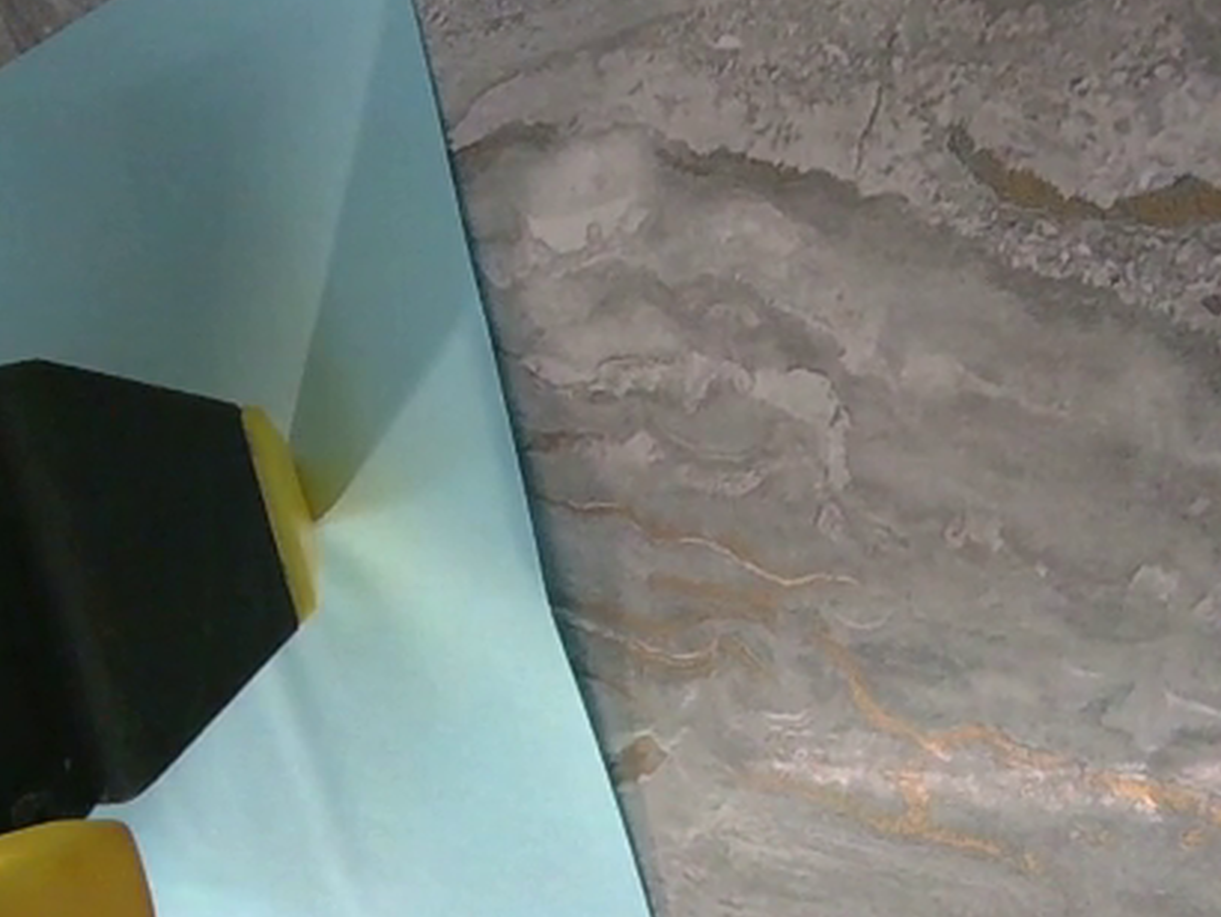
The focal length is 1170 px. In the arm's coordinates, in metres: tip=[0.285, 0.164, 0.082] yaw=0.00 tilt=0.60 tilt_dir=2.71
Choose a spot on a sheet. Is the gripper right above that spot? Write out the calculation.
Sheet: at (394, 701)
Spot straight below the gripper: (998, 608)
Error right in the image ≈ -0.112 m
Error up in the image ≈ -0.038 m
Image right, in the arm's axes = (cos(yaw), sin(yaw)) = (cos(0.00), sin(0.00)) = (1.000, 0.000)
Image up, in the arm's axes = (-sin(yaw), cos(yaw)) = (0.000, 1.000)
Move = error right × image right + error up × image up = -0.112 × (1.000, 0.000) + (-0.038) × (0.000, 1.000) = (-0.112, -0.038) m
Goal = tip + move = (0.285, 0.164) + (-0.112, -0.038) = (0.173, 0.126) m
Distance to move = √((-0.112)² + (-0.038)²) = 0.118 m
Lined up (within 0.02 m)? 0.118 ≥ 0.02, so no
